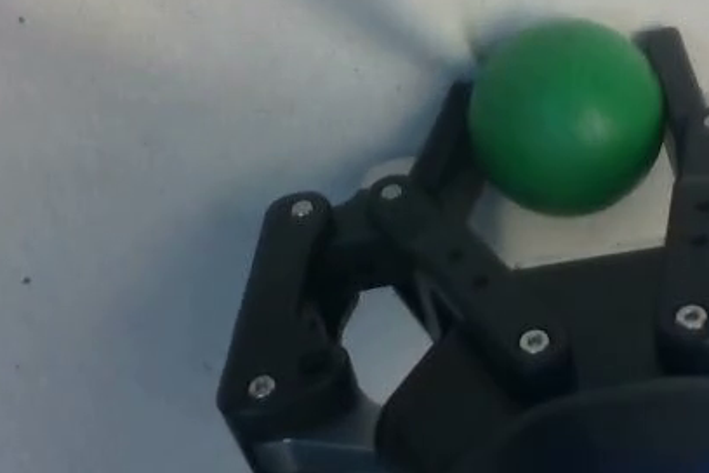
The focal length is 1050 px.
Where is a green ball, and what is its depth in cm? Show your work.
Location: (565, 117)
Endpoints: (470, 117), (662, 117)
Size in pixels = 662 − 470 = 192 px
Actual size ≈ 4.0 cm
Depth = focal length × actual size ÷ size in pixels = 1050 × 4.0 ÷ 192 = 21.9 cm
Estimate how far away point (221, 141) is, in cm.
24.7
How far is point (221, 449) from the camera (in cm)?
30.7
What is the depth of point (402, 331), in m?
0.292
